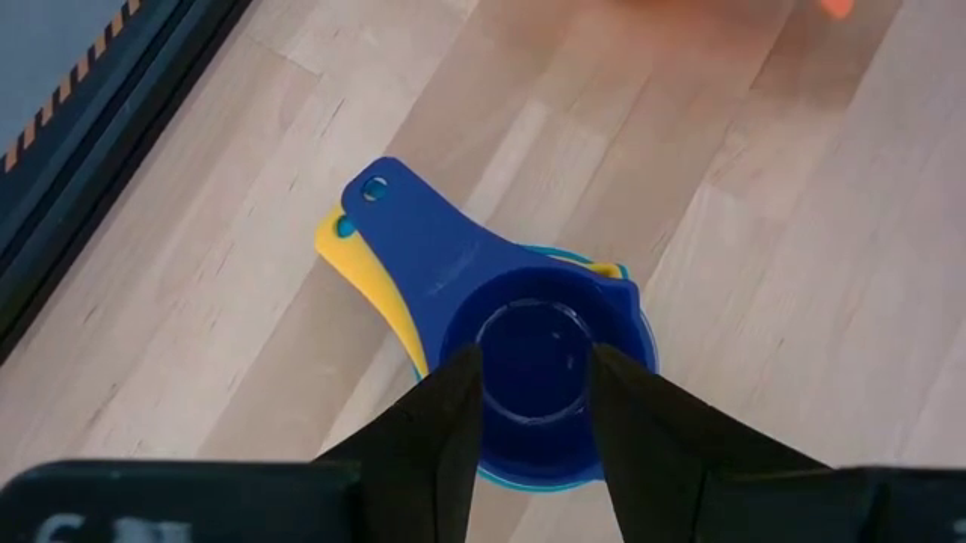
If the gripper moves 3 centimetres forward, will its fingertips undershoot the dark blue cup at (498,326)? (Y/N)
Y
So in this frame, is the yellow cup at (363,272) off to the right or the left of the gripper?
left
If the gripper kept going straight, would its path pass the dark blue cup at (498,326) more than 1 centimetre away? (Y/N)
Y
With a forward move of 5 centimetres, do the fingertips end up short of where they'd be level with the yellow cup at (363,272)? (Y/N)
Y
